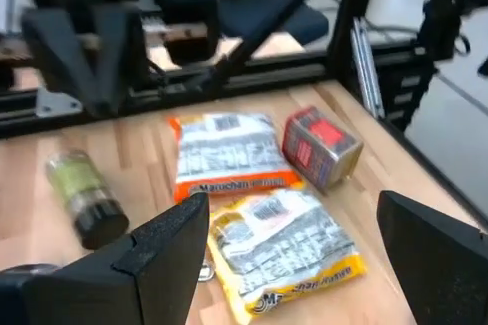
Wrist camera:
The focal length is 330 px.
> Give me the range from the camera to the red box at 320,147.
About 35.3 cm
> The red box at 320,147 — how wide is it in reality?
About 9.3 cm
